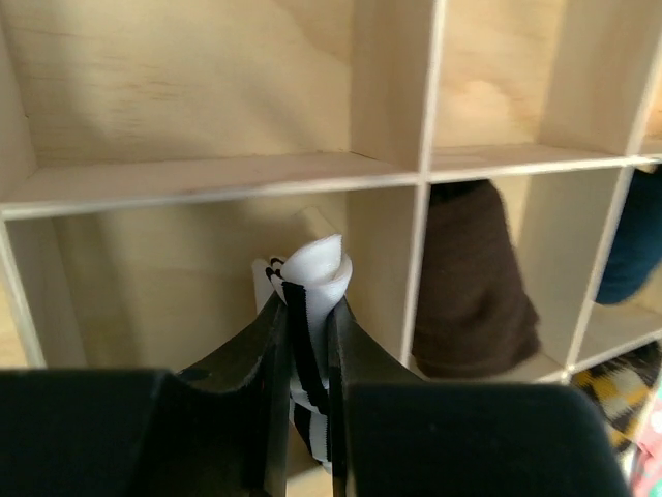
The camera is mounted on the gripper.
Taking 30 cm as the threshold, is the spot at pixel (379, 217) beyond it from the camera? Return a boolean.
False
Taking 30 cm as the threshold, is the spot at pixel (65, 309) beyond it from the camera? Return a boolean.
False
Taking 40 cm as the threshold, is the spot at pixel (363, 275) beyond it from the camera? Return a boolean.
False
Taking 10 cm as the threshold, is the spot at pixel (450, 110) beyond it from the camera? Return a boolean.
True
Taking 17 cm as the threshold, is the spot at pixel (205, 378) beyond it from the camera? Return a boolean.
False
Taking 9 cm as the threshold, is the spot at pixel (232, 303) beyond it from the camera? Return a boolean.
True
